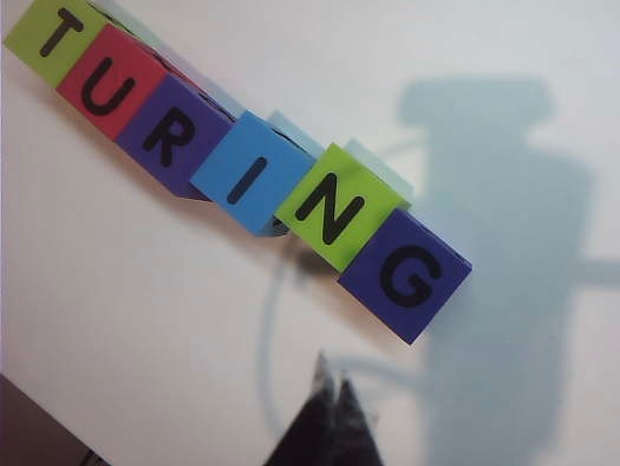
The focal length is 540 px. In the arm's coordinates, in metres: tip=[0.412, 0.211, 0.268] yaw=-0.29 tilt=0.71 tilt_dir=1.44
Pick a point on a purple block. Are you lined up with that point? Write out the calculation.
Purple block: pixel (405, 273)
Where the gripper would land if lowered vertically: (420, 308)
Error right in the image ≈ -0.007 m
Error up in the image ≈ 0.018 m
Image right, in the arm's axes = (cos(yaw), sin(yaw)) = (cos(-0.29), sin(-0.29)) = (0.958, -0.286)
Image up, in the arm's axes = (-sin(yaw), cos(yaw)) = (0.286, 0.958)
Move = error right · image right + error up · image up = -0.007 · (0.958, -0.286) + 0.018 · (0.286, 0.958) = (-0.002, 0.019) m
Goal = tip + move = (0.412, 0.211) + (-0.002, 0.019) = (0.410, 0.230) m
Distance to move = √((-0.002)² + 0.019²) = 0.019 m
Lined up (within 0.02 m)? 0.019 < 0.02, so yes
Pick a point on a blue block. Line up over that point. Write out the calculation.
Blue block: pixel (255, 167)
Where the gripper would land if lowered vertically: (420, 308)
Error right in the image ≈ -0.089 m
Error up in the image ≈ 0.072 m
Image right, in the arm's axes = (cos(yaw), sin(yaw)) = (cos(-0.29), sin(-0.29)) = (0.958, -0.286)
Image up, in the arm's axes = (-sin(yaw), cos(yaw)) = (0.286, 0.958)
Move = error right · image right + error up · image up = -0.089 · (0.958, -0.286) + 0.072 · (0.286, 0.958) = (-0.065, 0.094) m
Goal = tip + move = (0.412, 0.211) + (-0.065, 0.094) = (0.347, 0.305) m
Distance to move = √((-0.065)² + 0.094²) = 0.114 m
Lined up before moving (within 0.02 m)? 0.114 ≥ 0.02, so no
